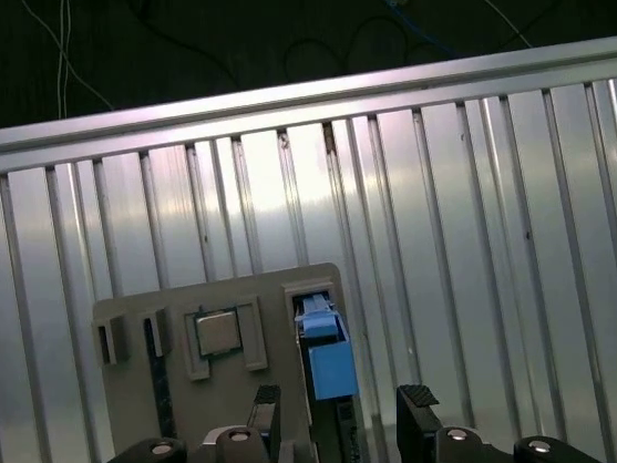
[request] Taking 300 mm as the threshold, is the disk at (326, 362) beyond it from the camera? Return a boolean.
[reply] false
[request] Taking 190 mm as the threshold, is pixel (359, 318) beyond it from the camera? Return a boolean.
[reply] true
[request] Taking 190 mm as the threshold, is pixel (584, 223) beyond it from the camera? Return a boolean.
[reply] true
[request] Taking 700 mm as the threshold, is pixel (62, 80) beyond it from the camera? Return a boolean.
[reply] true
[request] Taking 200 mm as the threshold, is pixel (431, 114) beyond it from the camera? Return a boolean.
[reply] true
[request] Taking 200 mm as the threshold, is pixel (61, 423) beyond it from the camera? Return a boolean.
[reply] true
